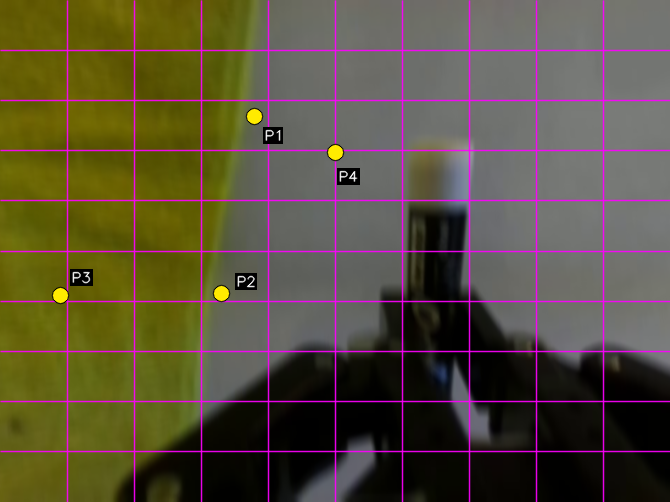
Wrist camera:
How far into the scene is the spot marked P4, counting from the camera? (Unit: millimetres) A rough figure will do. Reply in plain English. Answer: 209 millimetres from the camera.
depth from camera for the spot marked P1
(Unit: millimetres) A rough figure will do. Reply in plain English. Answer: About 204 millimetres from the camera.
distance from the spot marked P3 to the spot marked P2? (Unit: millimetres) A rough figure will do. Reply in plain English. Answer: Estimated: 70 millimetres.
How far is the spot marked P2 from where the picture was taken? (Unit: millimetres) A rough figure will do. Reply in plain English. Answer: Around 226 millimetres.
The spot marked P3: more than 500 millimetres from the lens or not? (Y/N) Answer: N
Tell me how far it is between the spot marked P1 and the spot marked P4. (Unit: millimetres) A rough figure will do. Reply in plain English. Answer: 35 millimetres
